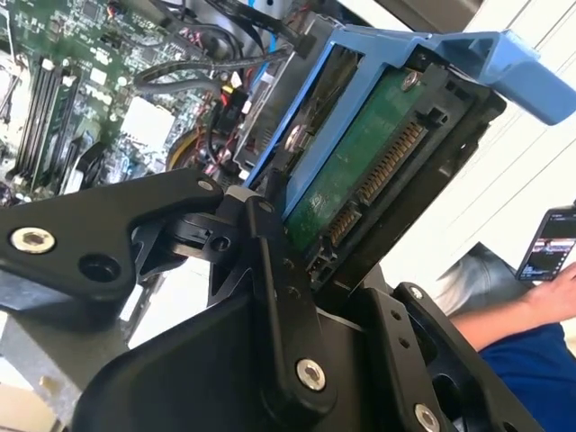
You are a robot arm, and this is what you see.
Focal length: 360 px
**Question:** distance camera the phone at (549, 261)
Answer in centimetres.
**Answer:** 63.2 centimetres

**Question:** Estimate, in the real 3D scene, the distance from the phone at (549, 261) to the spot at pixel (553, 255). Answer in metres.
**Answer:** 0.015 metres

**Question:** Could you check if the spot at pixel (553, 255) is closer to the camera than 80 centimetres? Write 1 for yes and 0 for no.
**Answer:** 1

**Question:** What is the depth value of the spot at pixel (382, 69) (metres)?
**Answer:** 0.108 metres

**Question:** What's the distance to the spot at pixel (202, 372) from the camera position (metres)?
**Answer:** 0.064 metres

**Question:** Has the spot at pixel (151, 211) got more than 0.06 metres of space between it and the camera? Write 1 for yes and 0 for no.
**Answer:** 1

